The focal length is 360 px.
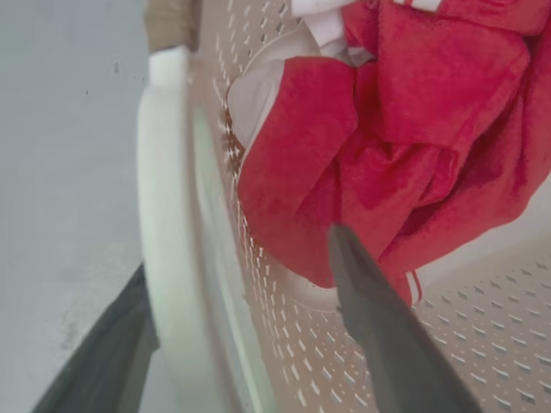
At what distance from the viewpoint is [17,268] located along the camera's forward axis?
0.261 metres

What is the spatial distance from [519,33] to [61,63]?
0.269 metres

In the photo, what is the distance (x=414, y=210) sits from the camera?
0.208m

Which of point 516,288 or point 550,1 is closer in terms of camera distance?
point 550,1

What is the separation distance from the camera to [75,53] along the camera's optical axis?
239mm

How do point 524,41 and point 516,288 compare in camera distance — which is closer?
point 524,41

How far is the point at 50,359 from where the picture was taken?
274mm

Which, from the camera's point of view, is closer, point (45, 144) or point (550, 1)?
point (550, 1)

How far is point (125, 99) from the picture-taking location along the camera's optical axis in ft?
0.814

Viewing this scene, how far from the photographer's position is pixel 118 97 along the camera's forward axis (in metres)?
0.248

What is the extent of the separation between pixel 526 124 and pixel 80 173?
10.89 inches

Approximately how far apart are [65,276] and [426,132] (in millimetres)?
263

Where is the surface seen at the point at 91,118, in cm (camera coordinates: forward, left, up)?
(24.9, 12.9, 6.2)

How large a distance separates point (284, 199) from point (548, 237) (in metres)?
0.228

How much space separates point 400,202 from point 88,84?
217 millimetres

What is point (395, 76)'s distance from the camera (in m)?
0.175

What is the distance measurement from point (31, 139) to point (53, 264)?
0.093m

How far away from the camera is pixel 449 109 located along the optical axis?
175mm

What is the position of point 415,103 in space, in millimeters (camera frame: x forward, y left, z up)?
(177, -68, 50)

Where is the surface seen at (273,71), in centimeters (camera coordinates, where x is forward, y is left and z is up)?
(20.0, 0.1, 7.4)

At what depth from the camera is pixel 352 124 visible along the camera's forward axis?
196mm
